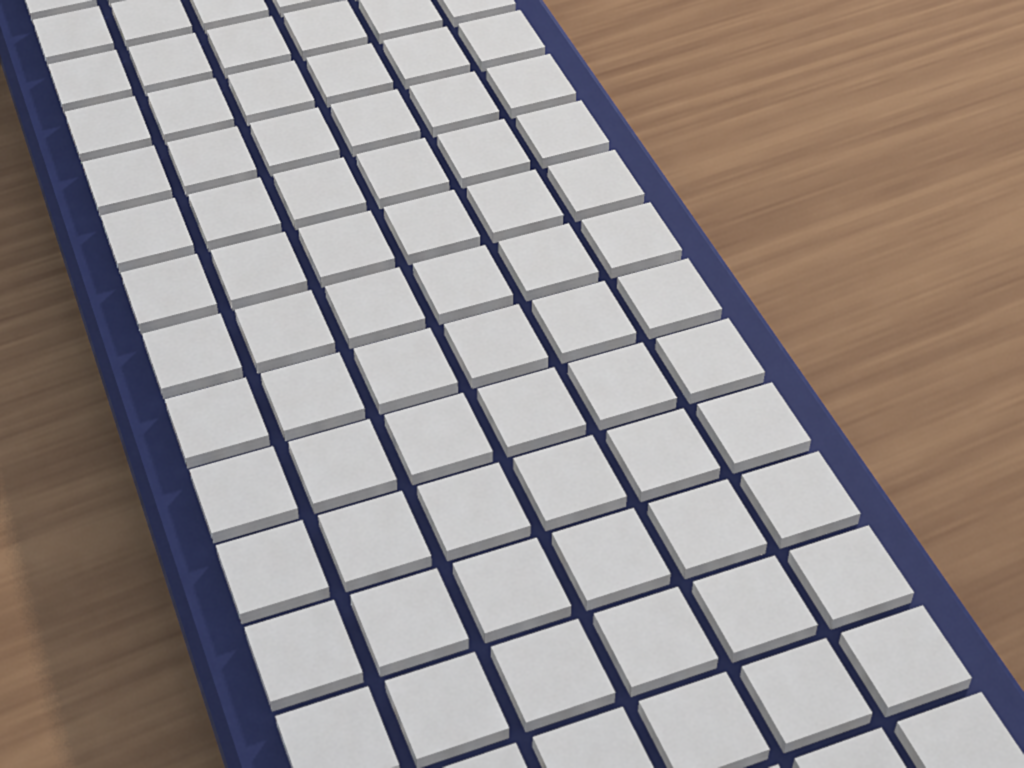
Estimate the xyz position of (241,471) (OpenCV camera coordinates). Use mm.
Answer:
(-50, 16, 324)

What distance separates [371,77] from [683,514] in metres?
0.144

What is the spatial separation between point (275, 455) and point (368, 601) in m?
0.039

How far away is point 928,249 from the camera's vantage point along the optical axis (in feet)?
1.286

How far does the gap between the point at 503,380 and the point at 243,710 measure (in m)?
0.087

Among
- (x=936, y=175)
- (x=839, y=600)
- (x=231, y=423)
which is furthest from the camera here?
(x=936, y=175)

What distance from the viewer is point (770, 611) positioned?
30.3cm

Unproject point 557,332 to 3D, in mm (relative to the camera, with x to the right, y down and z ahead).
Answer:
(9, -10, 349)

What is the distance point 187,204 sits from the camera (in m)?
0.379

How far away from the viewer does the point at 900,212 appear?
0.400 meters

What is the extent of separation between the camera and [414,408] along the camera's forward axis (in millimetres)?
335

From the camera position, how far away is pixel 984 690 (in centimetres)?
29.6

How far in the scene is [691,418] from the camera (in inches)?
13.29

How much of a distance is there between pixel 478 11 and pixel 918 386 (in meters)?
0.143

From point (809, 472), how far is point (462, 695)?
80 millimetres

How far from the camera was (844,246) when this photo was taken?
39.2 centimetres

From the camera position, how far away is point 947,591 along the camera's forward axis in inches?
12.19

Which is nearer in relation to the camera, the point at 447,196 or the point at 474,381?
the point at 474,381

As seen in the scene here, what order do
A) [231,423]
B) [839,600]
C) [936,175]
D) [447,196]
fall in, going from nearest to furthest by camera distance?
[839,600] < [231,423] < [447,196] < [936,175]

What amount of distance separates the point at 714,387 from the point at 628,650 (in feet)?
0.212

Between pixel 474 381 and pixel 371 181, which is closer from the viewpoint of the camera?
pixel 474 381

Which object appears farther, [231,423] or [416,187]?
[416,187]

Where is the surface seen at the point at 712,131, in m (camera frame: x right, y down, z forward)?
(0.048, -0.061, 0.420)
